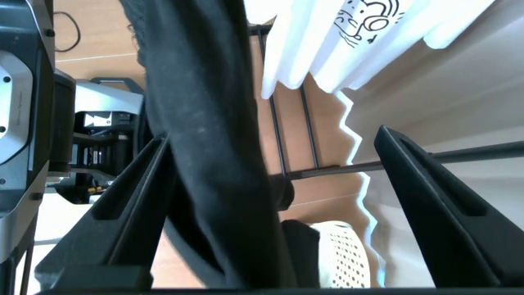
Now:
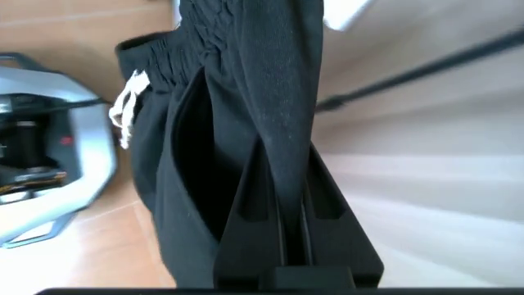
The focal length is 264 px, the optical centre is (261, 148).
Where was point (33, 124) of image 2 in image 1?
[126, 138]
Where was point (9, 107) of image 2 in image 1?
[110, 122]
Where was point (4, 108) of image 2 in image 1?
[107, 122]
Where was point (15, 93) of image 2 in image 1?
[118, 110]
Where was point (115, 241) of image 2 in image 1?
[172, 255]
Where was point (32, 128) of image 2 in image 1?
[124, 141]
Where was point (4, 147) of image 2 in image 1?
[100, 154]
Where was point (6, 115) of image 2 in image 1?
[107, 128]
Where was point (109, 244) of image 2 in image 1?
[166, 257]
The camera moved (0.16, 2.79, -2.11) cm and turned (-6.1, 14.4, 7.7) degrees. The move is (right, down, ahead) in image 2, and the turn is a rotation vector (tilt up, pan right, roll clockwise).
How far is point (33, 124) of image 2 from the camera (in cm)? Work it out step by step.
Match in image 1: (126, 138)
Lens distortion: small
Corrected for the turn = (126, 138) rotated by (6.1, -14.4, -7.7) degrees = (24, 132)
Parallax in x = 24 − 33 = -9 px, too small to triangulate
Depth by eye ≈ 85.4 cm
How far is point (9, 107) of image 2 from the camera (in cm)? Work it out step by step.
Match in image 1: (110, 122)
Lens distortion: too large to triangulate
Depth by eye ≈ 81.6 cm
